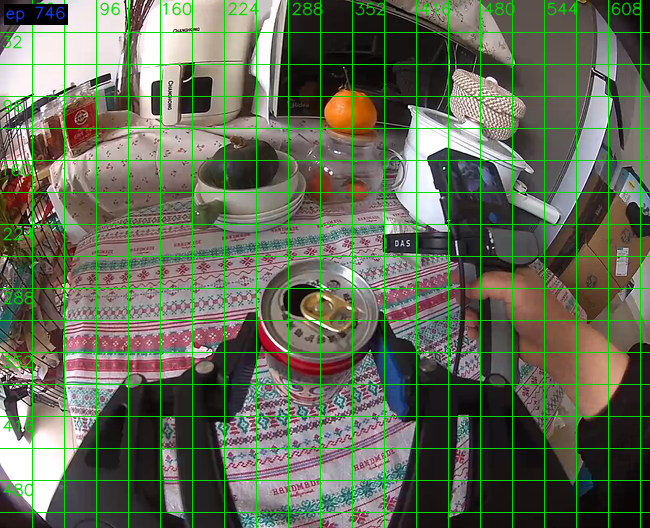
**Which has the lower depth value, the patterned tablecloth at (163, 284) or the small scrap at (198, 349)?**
The small scrap.

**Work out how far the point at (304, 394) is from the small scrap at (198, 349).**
14.9 cm.

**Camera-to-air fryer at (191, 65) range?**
31.4 cm.

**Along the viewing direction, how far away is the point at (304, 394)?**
11.4 cm.

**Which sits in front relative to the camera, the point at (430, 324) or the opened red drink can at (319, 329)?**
The opened red drink can at (319, 329).

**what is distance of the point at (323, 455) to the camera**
16.1 cm.

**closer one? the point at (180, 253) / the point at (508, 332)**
The point at (508, 332).

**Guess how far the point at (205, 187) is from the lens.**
29.6 cm.

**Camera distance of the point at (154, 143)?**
35.9 cm.

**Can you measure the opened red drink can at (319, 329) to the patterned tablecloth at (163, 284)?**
25.0 cm.

